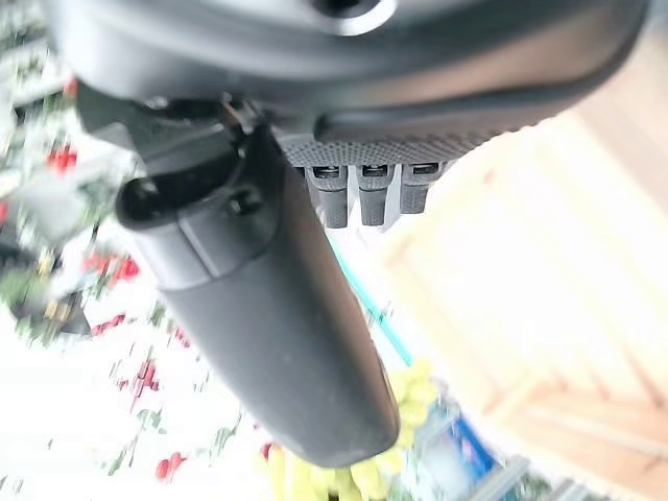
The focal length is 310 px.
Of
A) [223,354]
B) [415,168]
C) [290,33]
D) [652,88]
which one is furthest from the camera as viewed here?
[652,88]

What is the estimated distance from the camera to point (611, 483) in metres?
0.32

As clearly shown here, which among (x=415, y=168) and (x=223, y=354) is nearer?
(x=223, y=354)

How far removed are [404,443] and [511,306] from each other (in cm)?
26.8

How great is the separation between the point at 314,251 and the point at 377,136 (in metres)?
0.03

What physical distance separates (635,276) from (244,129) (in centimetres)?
38.3

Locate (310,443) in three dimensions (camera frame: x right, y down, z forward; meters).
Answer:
(-0.006, 0.050, 0.087)

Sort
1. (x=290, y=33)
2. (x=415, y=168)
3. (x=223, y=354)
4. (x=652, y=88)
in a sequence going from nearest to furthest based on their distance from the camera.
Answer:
(x=290, y=33) < (x=223, y=354) < (x=415, y=168) < (x=652, y=88)

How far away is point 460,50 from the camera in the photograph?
0.142 ft

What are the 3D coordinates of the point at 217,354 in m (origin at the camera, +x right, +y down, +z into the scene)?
(-0.025, 0.021, 0.069)

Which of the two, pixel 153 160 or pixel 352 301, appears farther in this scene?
pixel 352 301

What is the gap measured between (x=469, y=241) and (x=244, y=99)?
1.511ft

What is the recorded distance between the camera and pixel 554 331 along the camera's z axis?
41.8 cm

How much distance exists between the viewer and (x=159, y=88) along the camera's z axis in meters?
0.05

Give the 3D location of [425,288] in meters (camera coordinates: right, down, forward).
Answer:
(0.168, 0.050, 0.559)

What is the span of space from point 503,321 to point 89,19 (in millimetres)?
564

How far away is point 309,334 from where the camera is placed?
7.1cm

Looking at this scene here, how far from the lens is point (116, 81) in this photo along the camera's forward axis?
48 mm

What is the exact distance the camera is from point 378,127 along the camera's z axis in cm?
5.7

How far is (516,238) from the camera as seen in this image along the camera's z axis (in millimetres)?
386

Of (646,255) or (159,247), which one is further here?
(646,255)

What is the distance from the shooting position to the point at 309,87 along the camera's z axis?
4.9 centimetres

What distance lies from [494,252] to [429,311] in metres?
0.17
